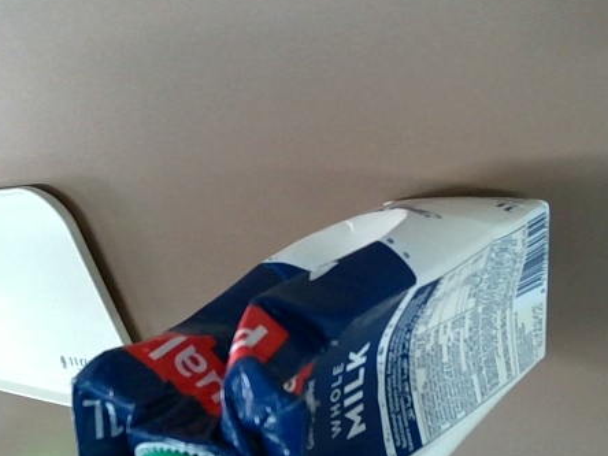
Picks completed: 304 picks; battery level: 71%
Input: Give an estimate of the distance between the milk carton at (400,348) and point (192,222). A rough figure will do. Spell it out.
Output: twenty-one centimetres
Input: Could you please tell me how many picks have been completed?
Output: 304 picks
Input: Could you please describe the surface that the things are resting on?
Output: A plain brownish-grey surface
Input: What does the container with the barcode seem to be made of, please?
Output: Coated paperboard
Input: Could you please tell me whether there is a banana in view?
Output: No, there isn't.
